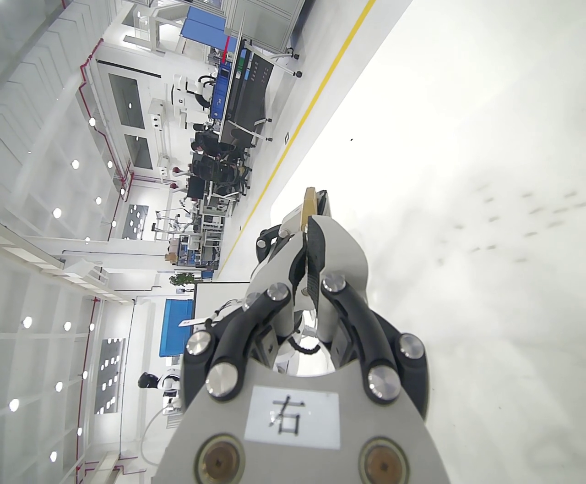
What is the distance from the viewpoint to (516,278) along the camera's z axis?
0.17 m

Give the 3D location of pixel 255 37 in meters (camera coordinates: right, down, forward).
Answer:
(-0.499, -2.291, 2.470)

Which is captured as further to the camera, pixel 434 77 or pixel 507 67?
pixel 434 77

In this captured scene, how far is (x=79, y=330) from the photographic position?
467.2 cm

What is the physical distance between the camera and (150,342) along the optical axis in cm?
539.6

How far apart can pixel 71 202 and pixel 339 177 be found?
20.027 ft

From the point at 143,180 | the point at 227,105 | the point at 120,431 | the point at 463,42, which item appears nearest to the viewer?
the point at 463,42

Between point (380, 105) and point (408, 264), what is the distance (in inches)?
9.06

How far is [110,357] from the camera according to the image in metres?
5.03

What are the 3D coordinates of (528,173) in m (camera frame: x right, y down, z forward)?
(0.184, -0.046, 0.164)

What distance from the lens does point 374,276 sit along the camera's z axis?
312 mm

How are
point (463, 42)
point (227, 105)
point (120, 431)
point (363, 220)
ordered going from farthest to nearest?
1. point (120, 431)
2. point (227, 105)
3. point (363, 220)
4. point (463, 42)

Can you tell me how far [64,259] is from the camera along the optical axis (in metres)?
3.77

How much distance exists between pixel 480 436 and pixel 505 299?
0.435 ft

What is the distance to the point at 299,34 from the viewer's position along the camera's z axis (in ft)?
8.21

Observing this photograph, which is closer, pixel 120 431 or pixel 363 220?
pixel 363 220

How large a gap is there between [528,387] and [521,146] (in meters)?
0.19

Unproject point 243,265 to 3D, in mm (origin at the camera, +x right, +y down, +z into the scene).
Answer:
(-1021, 654, 4232)

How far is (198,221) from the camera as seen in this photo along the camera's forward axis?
232.98 inches

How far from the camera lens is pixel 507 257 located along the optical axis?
0.574 feet

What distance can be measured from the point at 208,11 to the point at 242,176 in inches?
104.50

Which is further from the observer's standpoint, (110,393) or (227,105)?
(110,393)

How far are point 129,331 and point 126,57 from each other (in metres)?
6.38
